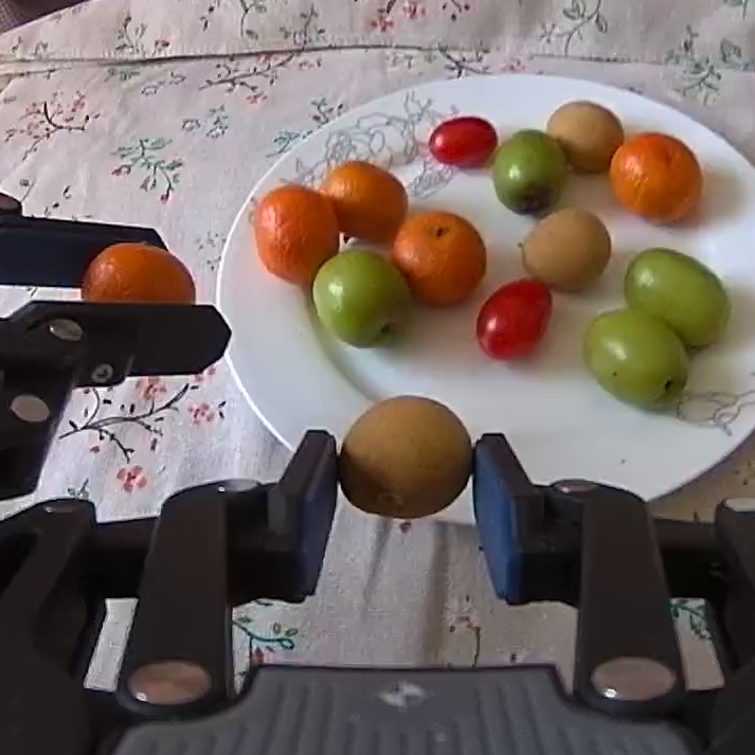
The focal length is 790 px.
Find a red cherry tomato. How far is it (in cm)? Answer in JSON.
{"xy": [514, 320], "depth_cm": 23.9}
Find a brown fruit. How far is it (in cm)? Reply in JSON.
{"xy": [408, 449], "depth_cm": 13.4}
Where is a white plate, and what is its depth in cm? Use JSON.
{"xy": [295, 377], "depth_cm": 24.4}
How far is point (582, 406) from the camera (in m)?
0.23
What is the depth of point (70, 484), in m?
0.24
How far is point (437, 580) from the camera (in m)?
0.21
